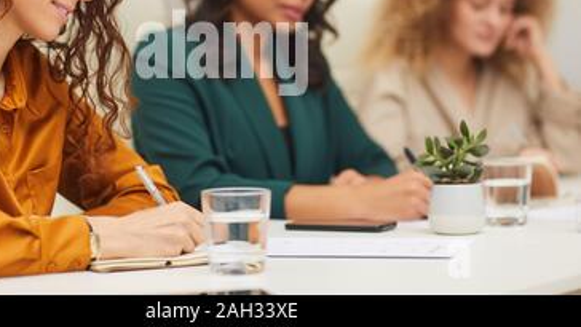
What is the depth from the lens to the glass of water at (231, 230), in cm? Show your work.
Edges: (235, 187), (235, 274)
Actual size across the view ~ 10.1 cm
Apparent size = 274 - 187 = 87 px
Focal length ~ 1630 px
Depth = focal length * actual size / apparent size = 1630 * 10.1 / 87 = 189.2 cm
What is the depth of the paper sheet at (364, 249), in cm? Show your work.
Edges: (267, 246), (461, 248)
Actual size across the view ~ 24.0 cm
Apparent size = sqrt((461 - 267)**2 + (248 - 246)**2) = 194 px
Depth = focal length * actual size / apparent size = 1630 * 24.0 / 194 = 201.6 cm
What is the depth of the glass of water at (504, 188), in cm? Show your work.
Edges: (507, 157), (507, 226)
Actual size across the view ~ 9.5 cm
Apparent size = 226 - 157 = 69 px
Depth = focal length * actual size / apparent size = 1630 * 9.5 / 69 = 224.4 cm
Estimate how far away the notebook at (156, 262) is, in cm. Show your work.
Edges: (89, 268), (208, 257)
Actual size across the view ~ 14.0 cm
Apparent size = sqrt((208 - 89)**2 + (268 - 257)**2) = 120 px
Depth = focal length * actual size / apparent size = 1630 * 14.0 / 120 = 190.2 cm
